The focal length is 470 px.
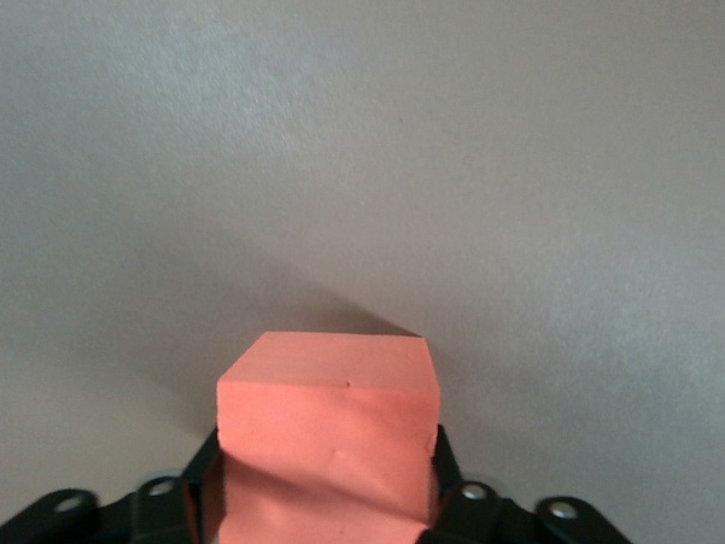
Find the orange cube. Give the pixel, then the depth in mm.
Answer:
(329,404), 130 mm

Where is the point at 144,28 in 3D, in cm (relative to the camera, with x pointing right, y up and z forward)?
(-8.0, 9.0, 17.2)

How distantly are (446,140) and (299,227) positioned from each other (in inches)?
2.51

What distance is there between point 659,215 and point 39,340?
0.250 metres

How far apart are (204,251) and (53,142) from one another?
0.071 metres

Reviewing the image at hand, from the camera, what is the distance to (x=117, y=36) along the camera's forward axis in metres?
0.173

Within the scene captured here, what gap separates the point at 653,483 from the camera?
18.8 cm

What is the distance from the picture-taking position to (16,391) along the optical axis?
194 mm

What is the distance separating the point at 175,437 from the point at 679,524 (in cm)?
21.3

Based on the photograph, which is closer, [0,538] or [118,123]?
[0,538]

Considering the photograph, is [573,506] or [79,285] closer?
[573,506]

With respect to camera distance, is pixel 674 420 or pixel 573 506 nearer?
pixel 573 506

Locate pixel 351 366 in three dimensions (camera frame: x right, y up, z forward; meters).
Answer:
(-0.003, -0.030, 0.147)

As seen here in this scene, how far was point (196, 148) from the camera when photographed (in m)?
0.177

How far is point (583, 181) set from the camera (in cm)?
17.3

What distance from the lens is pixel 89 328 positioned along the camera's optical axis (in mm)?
189

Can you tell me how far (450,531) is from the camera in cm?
9.3

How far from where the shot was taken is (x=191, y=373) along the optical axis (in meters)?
0.190
